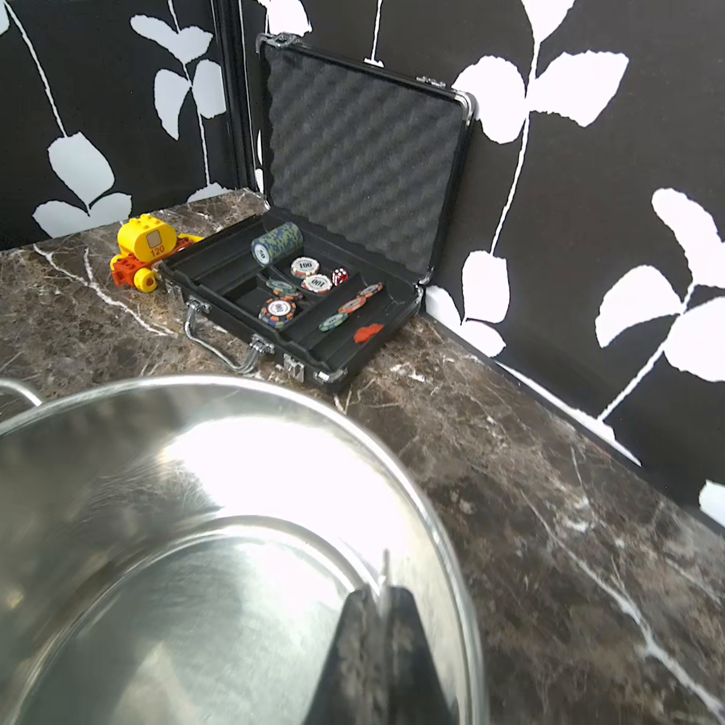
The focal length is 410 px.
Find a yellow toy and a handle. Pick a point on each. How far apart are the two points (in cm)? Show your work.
Yellow toy: pixel (147, 237), depth: about 51.5 cm
Handle: pixel (195, 308), depth: about 48.2 cm
Gap in the image plane: about 11.7 cm
Depth gap = 51.5 - 48.2 = 3.3 cm
Straight-line distance = sqrt(gap in the image plane^2 + depth gap^2) = sqrt(11.7^2 + 3.3^2) = 12.2 cm
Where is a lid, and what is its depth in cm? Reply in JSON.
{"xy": [364, 132], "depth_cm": 49.6}
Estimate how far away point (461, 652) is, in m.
0.160
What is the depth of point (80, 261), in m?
0.562
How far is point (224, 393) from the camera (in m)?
0.239
